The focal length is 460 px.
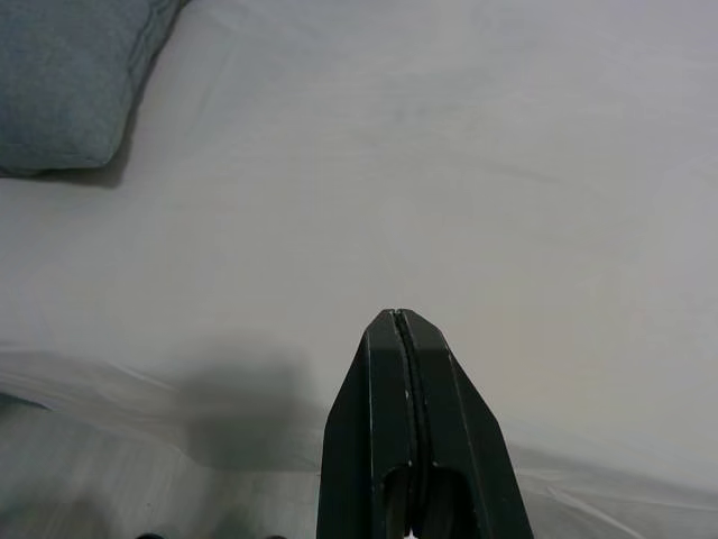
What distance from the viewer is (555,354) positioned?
27.7cm

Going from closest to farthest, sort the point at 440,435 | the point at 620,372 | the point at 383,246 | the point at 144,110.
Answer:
the point at 440,435
the point at 620,372
the point at 383,246
the point at 144,110

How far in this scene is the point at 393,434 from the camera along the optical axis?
6.9 cm

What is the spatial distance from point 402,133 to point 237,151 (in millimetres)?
146

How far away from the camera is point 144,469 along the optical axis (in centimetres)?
74.1

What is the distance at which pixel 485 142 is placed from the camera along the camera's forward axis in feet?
1.25

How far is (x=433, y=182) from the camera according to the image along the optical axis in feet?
1.18

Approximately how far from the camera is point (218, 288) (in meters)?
0.33

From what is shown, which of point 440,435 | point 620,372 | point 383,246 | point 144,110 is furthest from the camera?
point 144,110

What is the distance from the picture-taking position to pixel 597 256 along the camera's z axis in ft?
1.02

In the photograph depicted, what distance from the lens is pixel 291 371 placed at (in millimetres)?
291

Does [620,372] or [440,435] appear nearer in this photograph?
[440,435]

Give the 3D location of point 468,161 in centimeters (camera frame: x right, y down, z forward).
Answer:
(9.1, -8.3, 37.1)

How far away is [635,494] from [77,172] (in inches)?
18.87

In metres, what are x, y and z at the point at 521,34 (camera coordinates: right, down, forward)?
(0.169, -0.236, 0.465)

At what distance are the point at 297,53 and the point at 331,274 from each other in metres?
0.28

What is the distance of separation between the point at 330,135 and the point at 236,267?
0.15 m

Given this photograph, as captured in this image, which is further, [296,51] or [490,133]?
[296,51]

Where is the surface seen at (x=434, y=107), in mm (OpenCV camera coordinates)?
(70, -141, 411)

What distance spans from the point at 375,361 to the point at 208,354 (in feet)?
0.82

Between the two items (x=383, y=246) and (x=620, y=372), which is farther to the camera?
(x=383, y=246)

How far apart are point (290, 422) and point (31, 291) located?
22.5 centimetres

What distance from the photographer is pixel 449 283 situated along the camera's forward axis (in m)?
0.31
